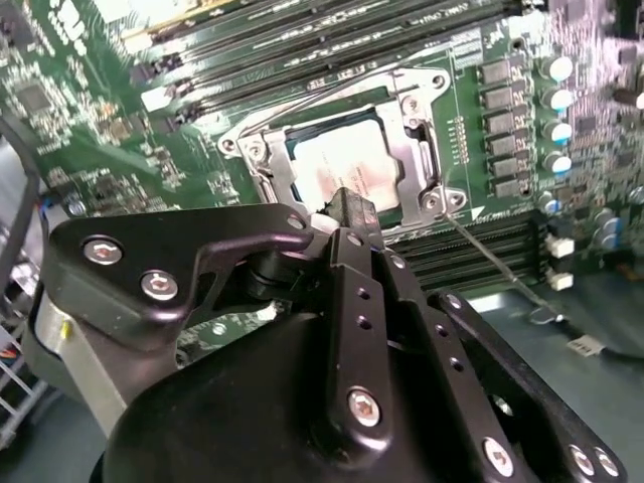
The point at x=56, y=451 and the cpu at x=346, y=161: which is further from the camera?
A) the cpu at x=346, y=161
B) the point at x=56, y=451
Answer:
B) the point at x=56, y=451
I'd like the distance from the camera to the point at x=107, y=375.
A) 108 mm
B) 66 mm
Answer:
B) 66 mm
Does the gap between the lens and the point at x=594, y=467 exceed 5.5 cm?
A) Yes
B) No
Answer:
A) Yes
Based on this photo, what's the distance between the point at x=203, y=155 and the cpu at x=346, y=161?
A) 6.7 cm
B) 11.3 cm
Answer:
A) 6.7 cm
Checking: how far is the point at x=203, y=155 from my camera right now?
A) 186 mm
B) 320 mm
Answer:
A) 186 mm
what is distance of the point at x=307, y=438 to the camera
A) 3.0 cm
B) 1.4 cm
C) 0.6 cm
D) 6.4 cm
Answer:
D) 6.4 cm
